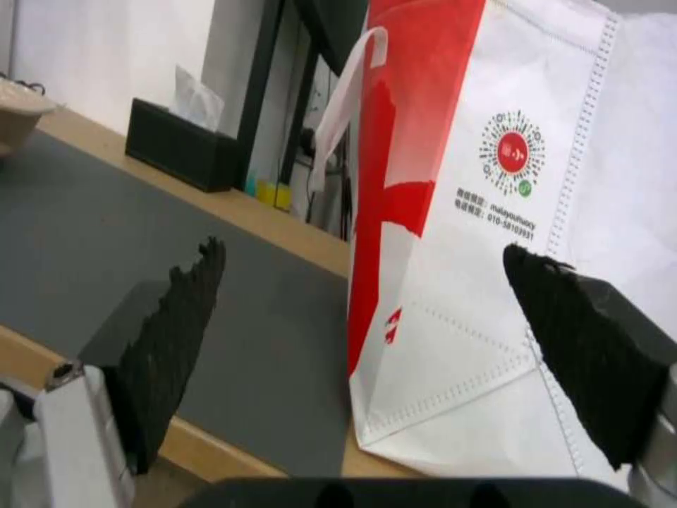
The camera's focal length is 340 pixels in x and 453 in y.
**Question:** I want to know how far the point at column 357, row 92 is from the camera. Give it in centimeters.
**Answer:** Somewhere near 31.7 centimeters.

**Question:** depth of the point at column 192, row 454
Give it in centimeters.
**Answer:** 21.8 centimeters.

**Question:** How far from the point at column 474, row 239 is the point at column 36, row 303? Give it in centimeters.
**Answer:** Looks like 35.0 centimeters.

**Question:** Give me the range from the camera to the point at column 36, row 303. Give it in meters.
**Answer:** Looks like 0.276 meters.

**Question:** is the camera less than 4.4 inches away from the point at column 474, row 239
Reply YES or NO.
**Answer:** NO

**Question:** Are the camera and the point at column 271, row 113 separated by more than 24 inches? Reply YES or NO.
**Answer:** YES

